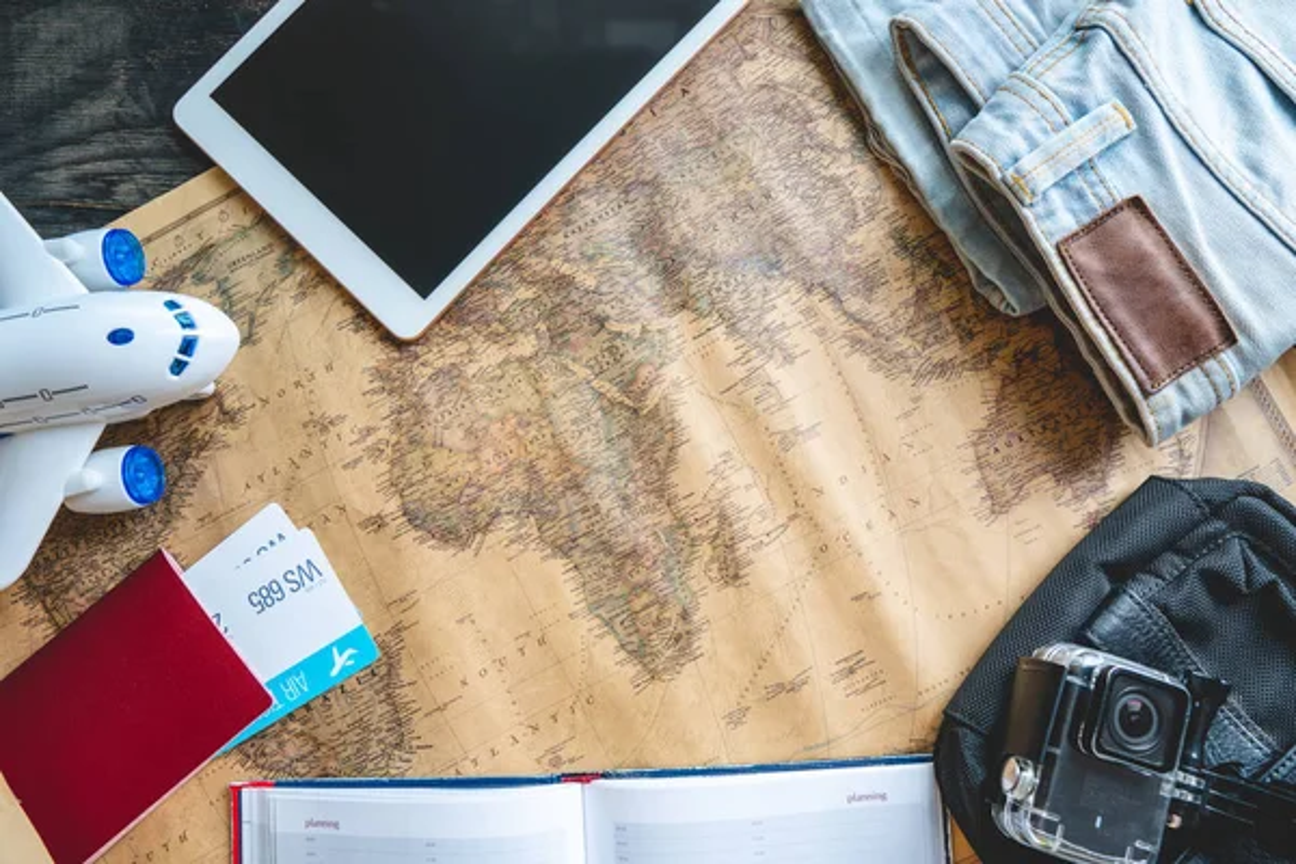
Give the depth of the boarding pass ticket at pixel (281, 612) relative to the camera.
71.1 cm
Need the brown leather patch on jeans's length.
7.8 cm
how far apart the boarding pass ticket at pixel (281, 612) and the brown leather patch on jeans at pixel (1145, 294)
41.6 cm
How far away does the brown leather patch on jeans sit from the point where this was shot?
66.9 cm
